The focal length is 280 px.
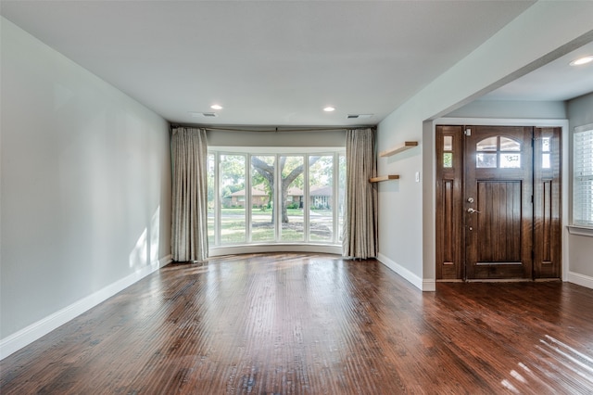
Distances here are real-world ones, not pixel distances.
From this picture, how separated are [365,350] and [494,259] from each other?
2.86 metres

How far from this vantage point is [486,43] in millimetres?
2361

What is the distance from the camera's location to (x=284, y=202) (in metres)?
5.86

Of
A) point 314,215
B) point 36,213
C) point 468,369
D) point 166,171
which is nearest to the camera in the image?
point 468,369

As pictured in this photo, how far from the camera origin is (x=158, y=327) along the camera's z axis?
8.37 feet

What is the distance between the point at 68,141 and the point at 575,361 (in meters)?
4.63

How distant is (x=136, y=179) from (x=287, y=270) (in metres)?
2.60

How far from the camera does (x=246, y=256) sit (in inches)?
216

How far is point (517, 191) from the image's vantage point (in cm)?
390

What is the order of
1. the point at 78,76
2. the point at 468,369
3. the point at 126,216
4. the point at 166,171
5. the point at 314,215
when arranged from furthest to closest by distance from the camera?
the point at 314,215 → the point at 166,171 → the point at 126,216 → the point at 78,76 → the point at 468,369

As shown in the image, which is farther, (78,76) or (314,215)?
(314,215)

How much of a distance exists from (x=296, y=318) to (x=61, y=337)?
2.03 m

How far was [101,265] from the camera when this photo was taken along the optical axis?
10.4 ft

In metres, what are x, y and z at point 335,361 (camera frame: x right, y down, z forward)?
(0.29, 1.19, 2.03)

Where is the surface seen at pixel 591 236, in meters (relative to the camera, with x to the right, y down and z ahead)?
(3.82, 0.51, 3.60)

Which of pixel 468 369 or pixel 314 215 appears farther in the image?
pixel 314 215

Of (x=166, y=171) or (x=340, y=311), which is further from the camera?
(x=166, y=171)

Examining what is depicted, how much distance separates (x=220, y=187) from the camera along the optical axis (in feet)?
18.4

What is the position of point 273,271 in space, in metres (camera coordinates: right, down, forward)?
(-0.36, 1.17, 4.41)

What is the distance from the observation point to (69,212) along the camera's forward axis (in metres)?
2.71

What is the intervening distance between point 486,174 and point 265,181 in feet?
12.6

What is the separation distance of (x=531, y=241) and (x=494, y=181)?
996 millimetres

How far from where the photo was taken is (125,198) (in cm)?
364
